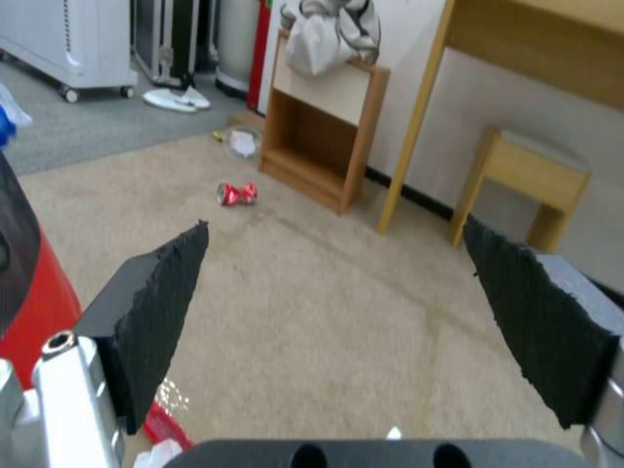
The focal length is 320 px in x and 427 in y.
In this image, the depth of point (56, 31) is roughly 1.30 metres.
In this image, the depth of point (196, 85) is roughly 2.13 metres.
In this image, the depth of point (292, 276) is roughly 0.91 metres.
